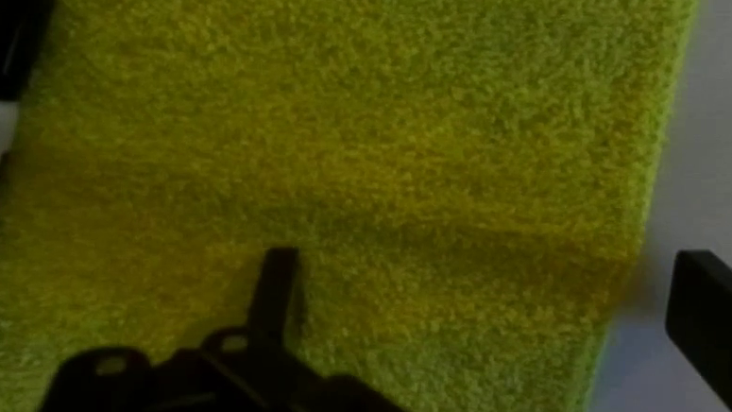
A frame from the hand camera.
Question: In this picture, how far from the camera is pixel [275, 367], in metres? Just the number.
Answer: 0.109

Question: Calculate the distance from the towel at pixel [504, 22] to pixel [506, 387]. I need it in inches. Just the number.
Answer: 3.3

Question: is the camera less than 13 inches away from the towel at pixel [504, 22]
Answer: Yes

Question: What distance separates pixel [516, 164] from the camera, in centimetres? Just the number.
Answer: 15.5

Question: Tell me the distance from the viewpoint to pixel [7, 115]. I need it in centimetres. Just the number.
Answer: 14.3

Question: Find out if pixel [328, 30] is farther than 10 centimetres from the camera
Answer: Yes

